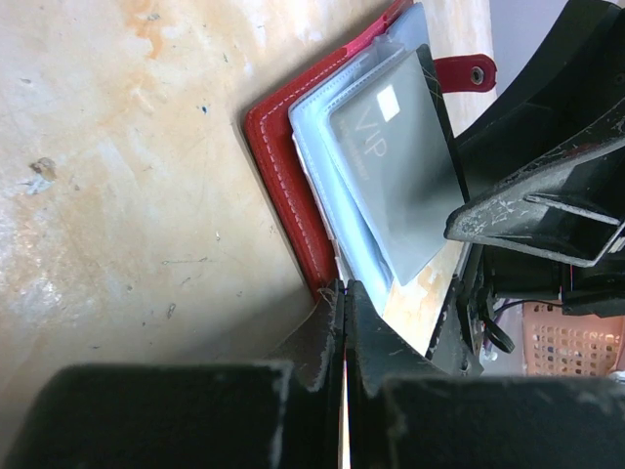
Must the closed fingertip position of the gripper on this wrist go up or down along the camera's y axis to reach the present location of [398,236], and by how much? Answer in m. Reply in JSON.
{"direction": "up", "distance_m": 0.018}

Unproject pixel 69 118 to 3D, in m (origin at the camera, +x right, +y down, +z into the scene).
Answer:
(-0.043, -0.020, 0.078)

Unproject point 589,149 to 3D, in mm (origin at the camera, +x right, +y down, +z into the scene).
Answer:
(105, -33, 152)

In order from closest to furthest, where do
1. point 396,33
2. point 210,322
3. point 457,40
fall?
point 210,322, point 396,33, point 457,40

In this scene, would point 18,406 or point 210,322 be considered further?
point 210,322

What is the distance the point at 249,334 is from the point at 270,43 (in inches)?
3.35

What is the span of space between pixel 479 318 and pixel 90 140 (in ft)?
1.104

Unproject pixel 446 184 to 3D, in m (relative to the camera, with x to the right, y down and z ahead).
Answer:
(0.058, -0.022, 0.177)

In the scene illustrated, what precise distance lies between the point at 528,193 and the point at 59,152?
0.155 metres

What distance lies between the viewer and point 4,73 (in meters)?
0.069

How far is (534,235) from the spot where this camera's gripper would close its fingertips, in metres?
0.092

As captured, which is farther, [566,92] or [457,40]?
[457,40]

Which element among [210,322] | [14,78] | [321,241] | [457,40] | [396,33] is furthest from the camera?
[457,40]

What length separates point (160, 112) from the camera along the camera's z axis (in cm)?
9.4

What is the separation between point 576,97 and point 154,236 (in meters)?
0.192

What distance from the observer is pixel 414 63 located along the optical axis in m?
0.150

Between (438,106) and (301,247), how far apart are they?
3.25 inches

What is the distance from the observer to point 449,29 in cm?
31.8

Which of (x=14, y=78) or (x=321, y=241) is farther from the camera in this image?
(x=321, y=241)

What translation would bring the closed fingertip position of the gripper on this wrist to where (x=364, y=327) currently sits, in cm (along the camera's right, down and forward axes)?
(0.1, 0.2, -5.2)

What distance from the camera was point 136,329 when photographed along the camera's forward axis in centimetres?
8.9

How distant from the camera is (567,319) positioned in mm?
714

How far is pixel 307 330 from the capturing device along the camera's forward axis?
0.097 meters

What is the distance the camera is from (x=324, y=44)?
6.06 inches

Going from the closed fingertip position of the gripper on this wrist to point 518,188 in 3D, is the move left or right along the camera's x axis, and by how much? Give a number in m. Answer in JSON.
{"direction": "right", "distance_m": 0.068}

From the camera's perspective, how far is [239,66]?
0.378ft

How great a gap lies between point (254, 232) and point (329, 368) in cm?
5.4
